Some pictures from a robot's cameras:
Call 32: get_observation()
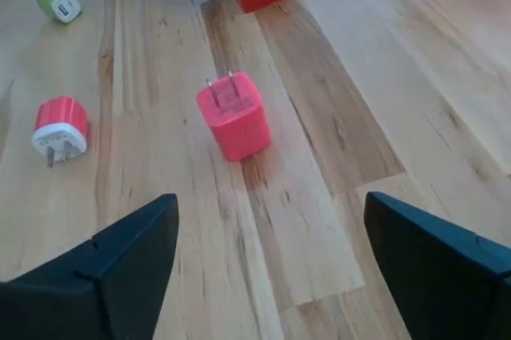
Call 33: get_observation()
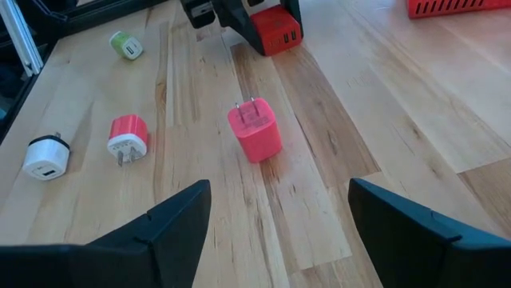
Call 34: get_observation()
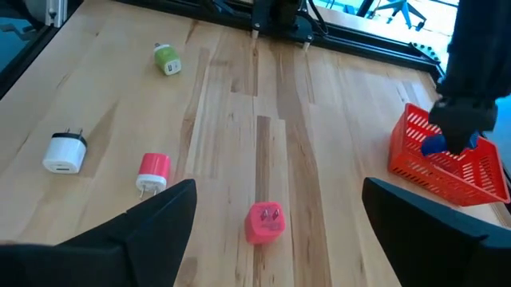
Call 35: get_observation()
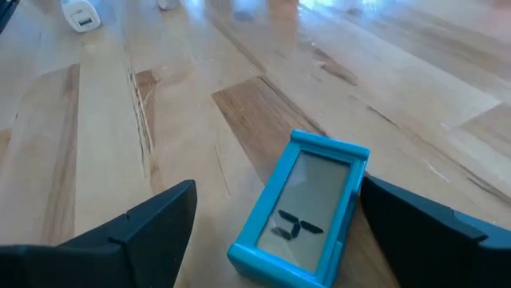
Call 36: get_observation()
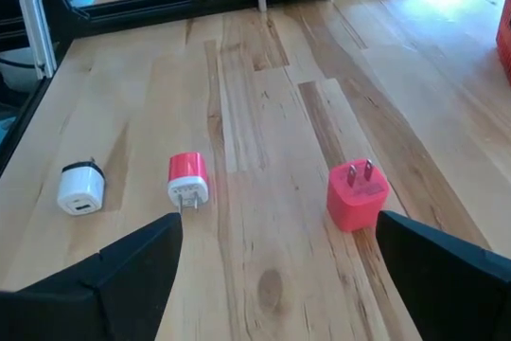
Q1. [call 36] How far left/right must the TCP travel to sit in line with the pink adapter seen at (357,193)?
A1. Just about 5.5 centimetres right.

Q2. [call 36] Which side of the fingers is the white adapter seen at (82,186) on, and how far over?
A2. 15.3 centimetres left.

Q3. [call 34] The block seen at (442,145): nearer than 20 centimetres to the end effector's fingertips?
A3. No

